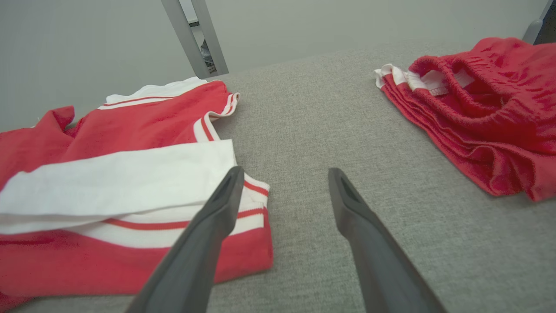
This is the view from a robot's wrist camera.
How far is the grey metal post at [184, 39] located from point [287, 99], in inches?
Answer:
roughly 18.8 inches
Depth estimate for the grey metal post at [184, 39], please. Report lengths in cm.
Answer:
roughly 54.6 centimetres
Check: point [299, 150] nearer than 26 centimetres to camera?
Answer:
yes
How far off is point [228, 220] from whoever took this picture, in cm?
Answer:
roughly 8.3 centimetres
